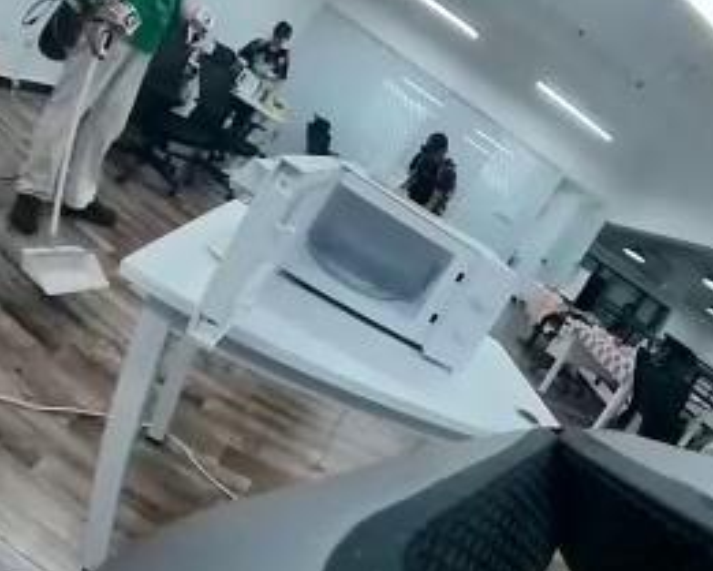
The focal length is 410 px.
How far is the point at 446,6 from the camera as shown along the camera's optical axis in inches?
169.29

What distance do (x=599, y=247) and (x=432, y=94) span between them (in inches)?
132.96

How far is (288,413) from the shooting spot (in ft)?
5.929

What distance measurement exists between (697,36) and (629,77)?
1648mm

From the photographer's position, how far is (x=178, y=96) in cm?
347.0

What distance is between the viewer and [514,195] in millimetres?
5458

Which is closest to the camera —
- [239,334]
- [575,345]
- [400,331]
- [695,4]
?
[239,334]

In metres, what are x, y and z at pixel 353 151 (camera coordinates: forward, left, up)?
(5.785, 0.106, 1.826)

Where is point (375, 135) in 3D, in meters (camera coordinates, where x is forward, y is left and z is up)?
(5.699, -0.175, 2.061)

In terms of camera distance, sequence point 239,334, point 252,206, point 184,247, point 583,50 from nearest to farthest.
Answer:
point 252,206 → point 239,334 → point 184,247 → point 583,50

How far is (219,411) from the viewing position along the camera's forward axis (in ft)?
5.307

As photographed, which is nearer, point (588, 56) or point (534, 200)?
point (588, 56)

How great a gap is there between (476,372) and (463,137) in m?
5.174

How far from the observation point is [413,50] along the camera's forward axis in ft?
17.433

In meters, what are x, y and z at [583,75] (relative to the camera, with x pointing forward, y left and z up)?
(4.716, -2.962, 3.014)

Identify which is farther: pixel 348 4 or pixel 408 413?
pixel 348 4

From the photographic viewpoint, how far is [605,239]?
5.261 meters

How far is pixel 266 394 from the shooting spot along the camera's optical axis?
1.854 metres

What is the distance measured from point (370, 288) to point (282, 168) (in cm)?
52.8

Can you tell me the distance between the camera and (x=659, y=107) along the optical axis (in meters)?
4.103

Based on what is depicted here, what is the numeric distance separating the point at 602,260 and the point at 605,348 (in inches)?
121.30

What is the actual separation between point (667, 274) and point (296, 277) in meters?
6.101
